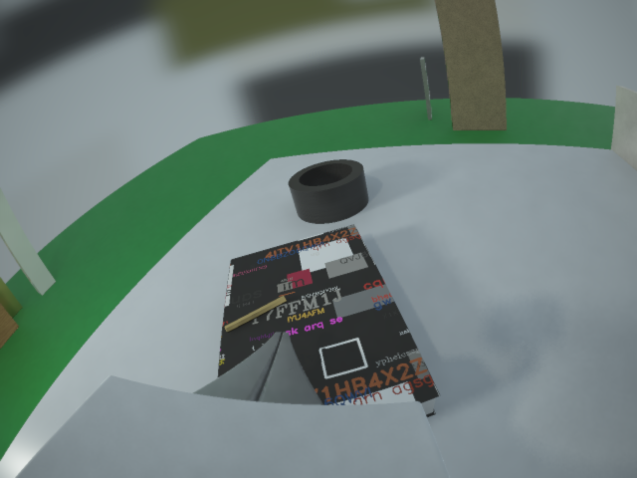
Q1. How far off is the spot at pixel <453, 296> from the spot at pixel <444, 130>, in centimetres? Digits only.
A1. 272.2

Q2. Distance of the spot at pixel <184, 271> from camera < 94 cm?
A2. Yep.

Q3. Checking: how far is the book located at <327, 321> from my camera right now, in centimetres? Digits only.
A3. 21.4

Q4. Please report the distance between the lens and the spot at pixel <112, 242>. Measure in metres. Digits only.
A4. 2.187

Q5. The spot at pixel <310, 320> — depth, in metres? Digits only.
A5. 0.219

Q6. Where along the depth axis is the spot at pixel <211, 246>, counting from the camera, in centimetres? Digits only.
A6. 41.3

